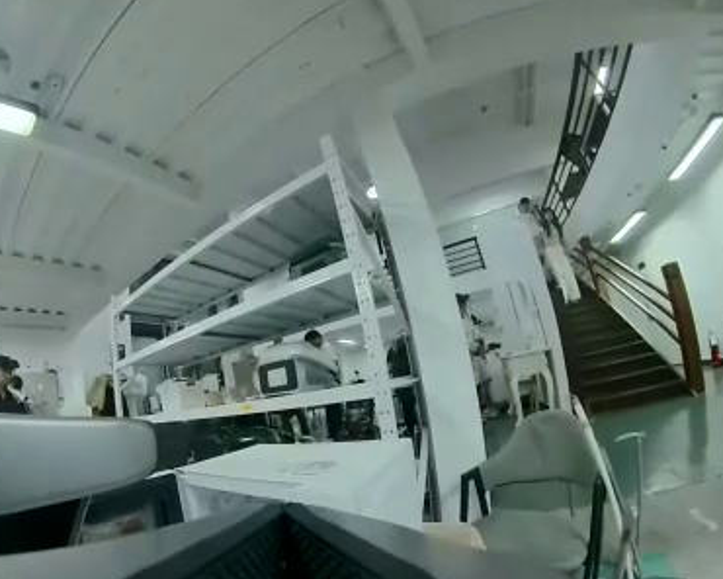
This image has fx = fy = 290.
How far is the surface at (161, 356) from me, looking through this camera?
=> Maybe 1.57 m.
Depth-wise, the surface at (565, 400) or the surface at (534, 261): which comes first?
=> The surface at (565, 400) is closer to the camera.
Kindly provide the distance between the surface at (460, 353) and the surface at (565, 400).
=> The distance is about 2.12 m.
Please give distance of the surface at (305, 480) from the surface at (147, 206).
=> About 2.83 m.
The surface at (460, 353) and the surface at (147, 206): which of them is farther from the lens?
=> The surface at (147, 206) is the more distant one.
From where the camera stands, is the surface at (213, 439) or the surface at (305, 480) closer?
=> The nearer one is the surface at (305, 480).
Say how far the surface at (161, 356) is from the surface at (213, 439).
=> About 0.67 m apart.
